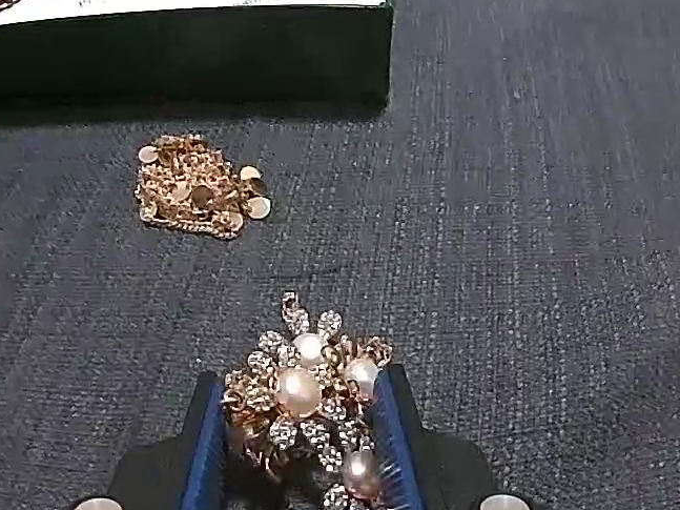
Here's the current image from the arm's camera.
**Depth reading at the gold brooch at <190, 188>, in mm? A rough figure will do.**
Approximately 177 mm.

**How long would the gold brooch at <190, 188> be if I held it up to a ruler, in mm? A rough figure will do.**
Approximately 39 mm.

